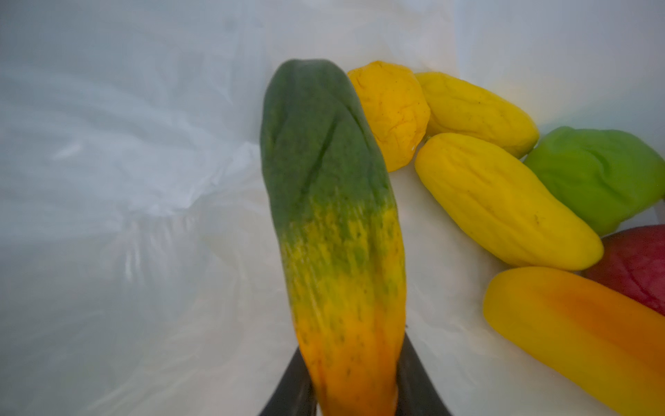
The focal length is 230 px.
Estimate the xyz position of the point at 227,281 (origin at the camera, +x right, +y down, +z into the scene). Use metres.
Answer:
(-0.086, 0.052, 0.160)

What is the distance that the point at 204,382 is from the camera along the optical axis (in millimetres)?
136

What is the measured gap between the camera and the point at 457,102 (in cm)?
17.6

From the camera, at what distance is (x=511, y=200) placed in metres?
0.142

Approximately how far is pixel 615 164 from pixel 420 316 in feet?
0.494

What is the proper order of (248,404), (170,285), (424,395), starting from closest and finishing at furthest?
(424,395), (248,404), (170,285)

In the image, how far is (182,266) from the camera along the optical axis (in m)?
0.162

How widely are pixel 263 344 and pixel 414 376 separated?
0.114 meters

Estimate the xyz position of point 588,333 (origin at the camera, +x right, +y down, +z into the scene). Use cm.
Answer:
(12.3, 6.5, 12.0)

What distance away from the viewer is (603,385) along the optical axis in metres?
0.116

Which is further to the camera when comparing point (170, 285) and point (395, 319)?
point (170, 285)

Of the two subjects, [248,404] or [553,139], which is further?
[553,139]

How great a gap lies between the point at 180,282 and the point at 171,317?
0.020 metres

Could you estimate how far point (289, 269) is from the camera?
67 millimetres

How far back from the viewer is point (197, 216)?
7.01 inches

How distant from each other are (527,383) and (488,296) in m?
0.057

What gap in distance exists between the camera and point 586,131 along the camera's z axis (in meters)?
0.158
